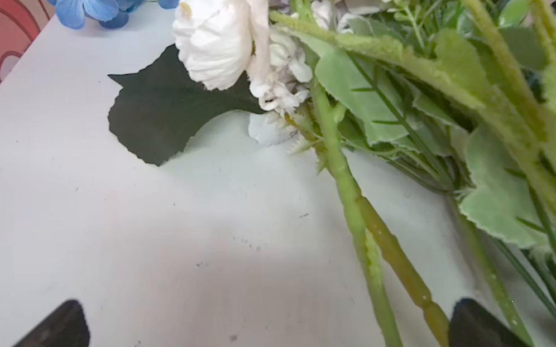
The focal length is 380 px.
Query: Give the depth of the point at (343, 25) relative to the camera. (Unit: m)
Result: 0.136 m
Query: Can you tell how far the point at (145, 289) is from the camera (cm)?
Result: 17.8 cm
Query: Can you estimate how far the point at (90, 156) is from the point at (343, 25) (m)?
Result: 0.164 m
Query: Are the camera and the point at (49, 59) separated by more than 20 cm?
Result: Yep
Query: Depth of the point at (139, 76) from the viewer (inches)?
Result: 9.6 in
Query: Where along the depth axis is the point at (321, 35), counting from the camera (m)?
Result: 0.128 m
